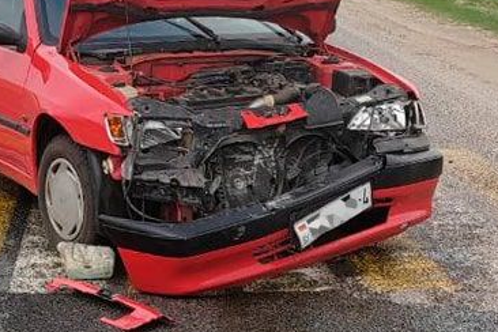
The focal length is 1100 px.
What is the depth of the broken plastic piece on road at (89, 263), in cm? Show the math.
Opposite edges: (60, 259), (115, 264)
Actual size ≈ 26.3 cm
Apparent size = sqrt((115 - 60)^2 + (264 - 259)^2) = 55 px
Depth = focal length * actual size / apparent size = 1100 * 26.3 / 55 = 526.0 cm
